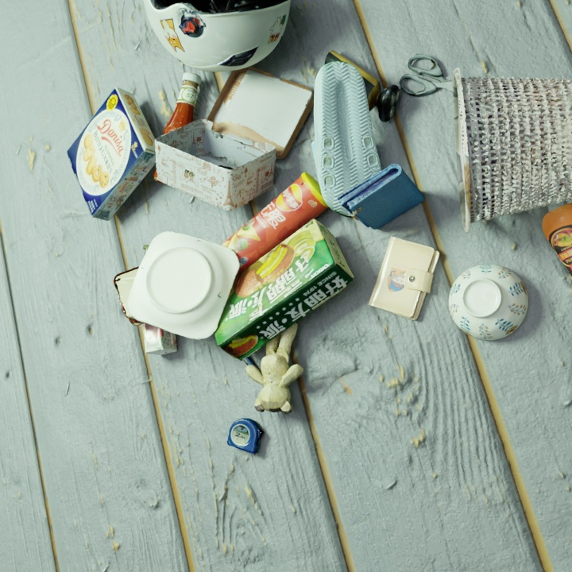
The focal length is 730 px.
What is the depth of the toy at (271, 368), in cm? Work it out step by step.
Opposite edges: (289, 327), (289, 412)
Physical size across the view ~ 13.8 cm
Apparent size = 412 - 327 = 85 px
Depth = focal length * physical size / apparent size = 730 * 13.8 / 85 = 118.5 cm
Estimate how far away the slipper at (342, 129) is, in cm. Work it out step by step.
Opposite edges: (323, 65), (352, 216)
Physical size across the view ~ 24.5 cm
Apparent size = sqrt((352 - 323)**2 + (216 - 65)**2) = 154 px
Depth = focal length * physical size / apparent size = 730 * 24.5 / 154 = 116.1 cm
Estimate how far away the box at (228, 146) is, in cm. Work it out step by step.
Opposite edges: (263, 72), (198, 199)
Physical size across the view ~ 24.5 cm
Apparent size = sqrt((263 - 198)**2 + (199 - 72)**2) = 143 px
Depth = focal length * physical size / apparent size = 730 * 24.5 / 143 = 125.1 cm
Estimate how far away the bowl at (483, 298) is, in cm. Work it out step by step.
Opposite edges: (447, 302), (528, 302)
Physical size across the view ~ 11.7 cm
Apparent size = 528 - 447 = 81 px
Depth = focal length * physical size / apparent size = 730 * 11.7 / 81 = 105.4 cm
